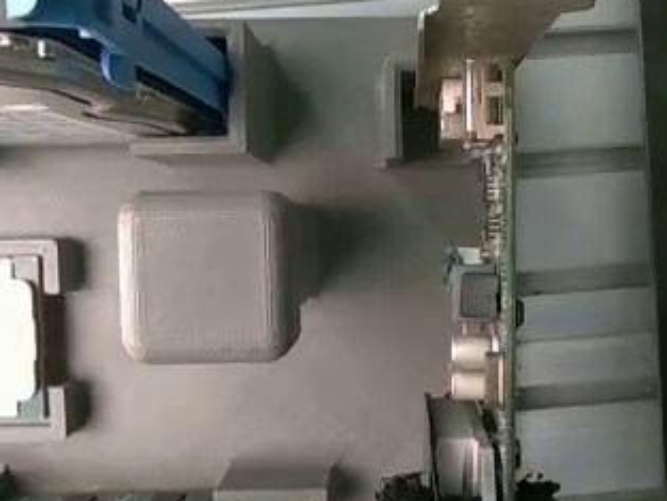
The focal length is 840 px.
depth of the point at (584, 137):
27.7 cm
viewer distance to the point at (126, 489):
29.1 cm
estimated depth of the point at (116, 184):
28.7 cm
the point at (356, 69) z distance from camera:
27.9 cm
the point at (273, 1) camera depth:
28.5 cm
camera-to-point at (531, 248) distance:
28.1 cm
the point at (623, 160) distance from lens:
27.6 cm
